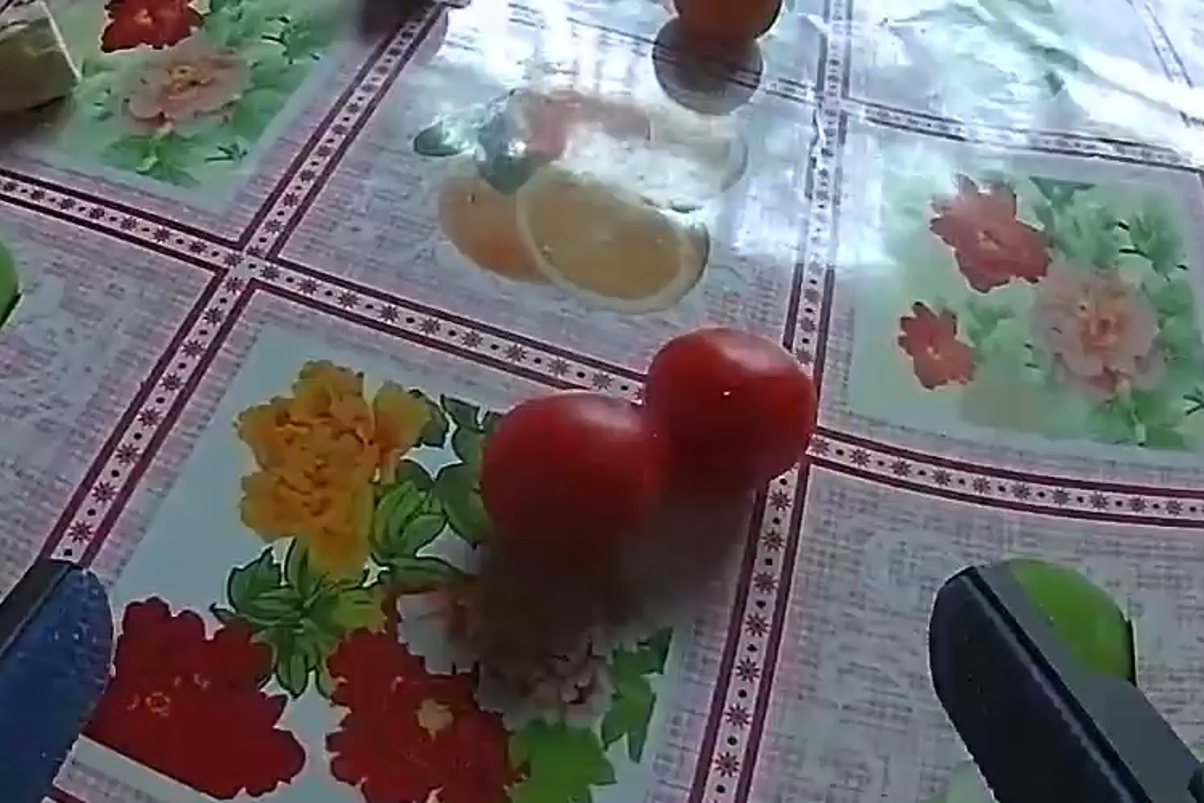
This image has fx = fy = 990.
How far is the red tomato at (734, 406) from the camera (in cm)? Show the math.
Physical size ≈ 3.1 cm
Edges: (697, 331), (770, 477)
Size in the image = √((770 - 697)² + (477 - 331)²) = 163 px
Distance = focal length · physical size / size in the image = 990 · 3.1 / 163 = 18.8 cm
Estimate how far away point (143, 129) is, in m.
0.242
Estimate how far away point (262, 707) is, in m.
0.153
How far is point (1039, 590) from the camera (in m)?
0.175
